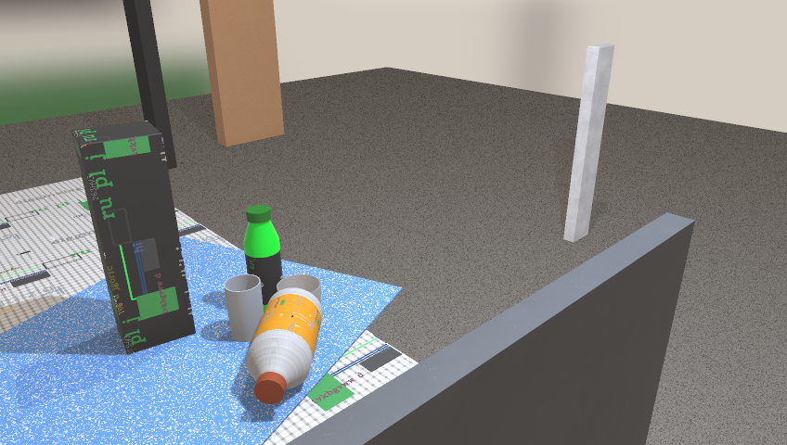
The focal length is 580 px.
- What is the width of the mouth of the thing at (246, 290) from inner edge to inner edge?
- about 4.1 centimeters
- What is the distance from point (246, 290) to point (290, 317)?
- about 7.9 centimeters
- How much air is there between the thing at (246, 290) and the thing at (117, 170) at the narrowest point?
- about 4.4 centimeters
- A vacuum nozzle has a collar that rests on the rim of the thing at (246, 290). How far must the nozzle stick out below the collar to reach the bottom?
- about 6.8 centimeters
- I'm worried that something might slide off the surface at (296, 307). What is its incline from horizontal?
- about 19°
